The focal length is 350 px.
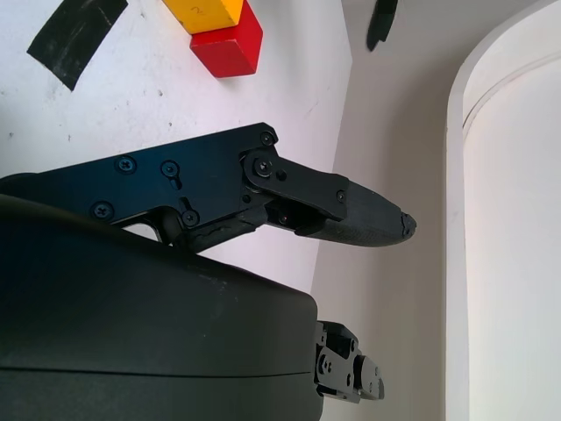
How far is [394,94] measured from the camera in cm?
93.5

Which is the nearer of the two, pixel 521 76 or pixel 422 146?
pixel 422 146

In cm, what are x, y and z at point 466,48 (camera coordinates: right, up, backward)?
(51.4, 46.8, -98.2)

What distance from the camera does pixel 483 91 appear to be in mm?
1046

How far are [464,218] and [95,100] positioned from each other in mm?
656

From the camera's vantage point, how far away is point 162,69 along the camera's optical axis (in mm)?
281

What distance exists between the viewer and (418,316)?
686 mm

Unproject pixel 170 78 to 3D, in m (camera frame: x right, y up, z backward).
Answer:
(-0.100, 0.113, -0.290)

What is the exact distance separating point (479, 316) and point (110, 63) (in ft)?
2.52

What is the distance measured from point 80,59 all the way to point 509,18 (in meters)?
1.17

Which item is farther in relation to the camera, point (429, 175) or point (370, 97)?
point (370, 97)

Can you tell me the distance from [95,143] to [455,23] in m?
1.15

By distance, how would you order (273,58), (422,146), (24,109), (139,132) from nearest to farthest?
1. (24,109)
2. (139,132)
3. (273,58)
4. (422,146)

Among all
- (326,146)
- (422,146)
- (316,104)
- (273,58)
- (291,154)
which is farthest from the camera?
(422,146)

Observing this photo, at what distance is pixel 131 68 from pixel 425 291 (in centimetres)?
66.1

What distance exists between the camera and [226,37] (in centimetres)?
29.6

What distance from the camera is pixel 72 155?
0.21 meters

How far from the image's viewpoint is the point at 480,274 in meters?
0.75

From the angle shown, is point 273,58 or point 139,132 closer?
point 139,132

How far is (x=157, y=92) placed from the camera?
277mm

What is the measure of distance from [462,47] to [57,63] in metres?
1.08

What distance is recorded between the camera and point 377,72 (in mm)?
975

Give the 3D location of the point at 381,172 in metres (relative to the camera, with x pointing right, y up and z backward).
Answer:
(0.228, 0.095, -0.838)
